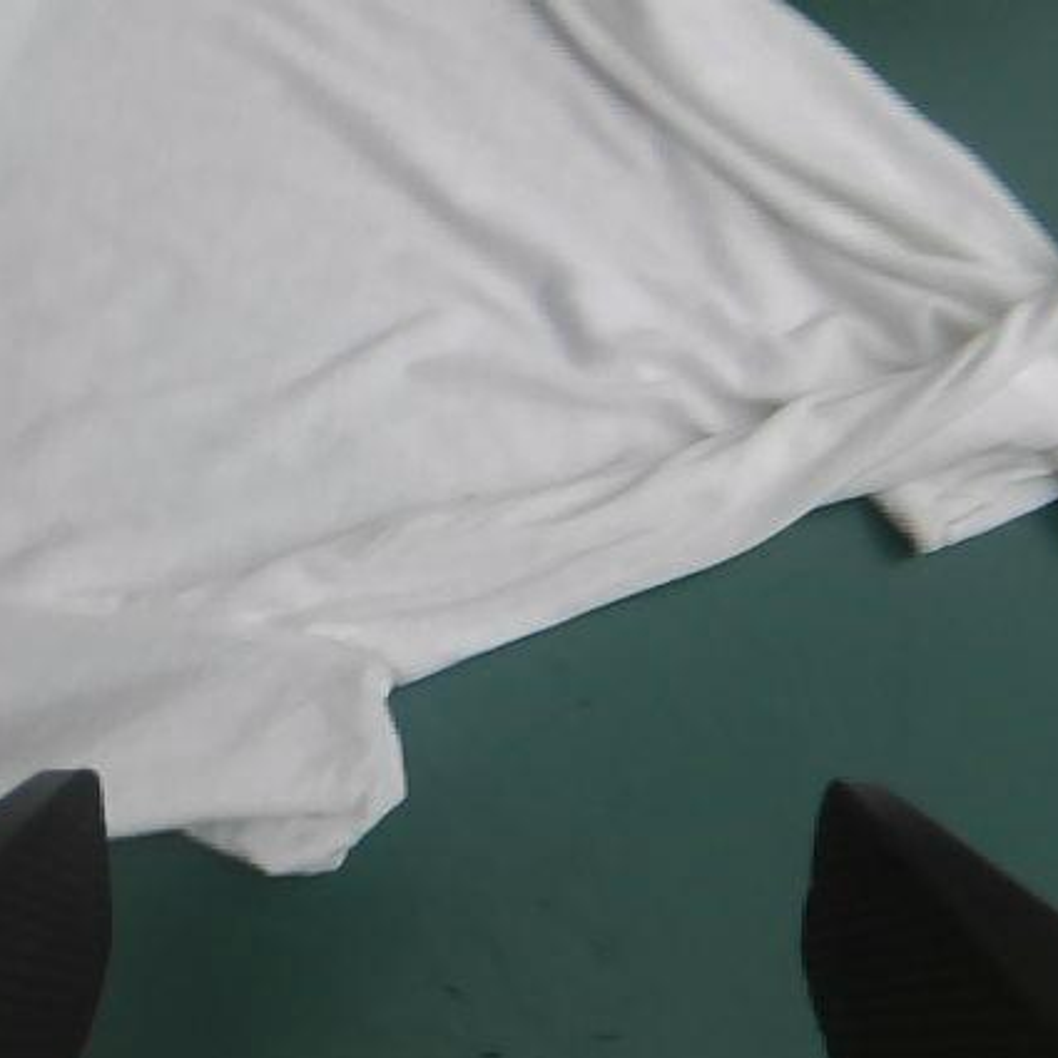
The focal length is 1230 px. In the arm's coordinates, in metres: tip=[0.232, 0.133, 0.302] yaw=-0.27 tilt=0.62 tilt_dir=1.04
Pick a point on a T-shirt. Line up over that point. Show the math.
T-shirt: pixel (160, 374)
Where the gripper would land: (299, 838)
Error right in the image ~ -0.046 m
Error up in the image ~ 0.129 m
Image right, in the arm's axes = (cos(yaw), sin(yaw)) = (cos(-0.27), sin(-0.27)) = (0.964, -0.267)
Image up, in the arm's axes = (-sin(yaw), cos(yaw)) = (0.267, 0.964)
Move = error right * image right + error up * image up = -0.046 * (0.964, -0.267) + 0.129 * (0.267, 0.964) = (-0.010, 0.137) m
Target = tip + move = (0.232, 0.133) + (-0.010, 0.137) = (0.222, 0.270) m
Distance to move = sqrt((-0.010)**2 + 0.137**2) = 0.137 m
Lined up to begin with (within 0.02 m)? 0.137 >= 0.02, so no
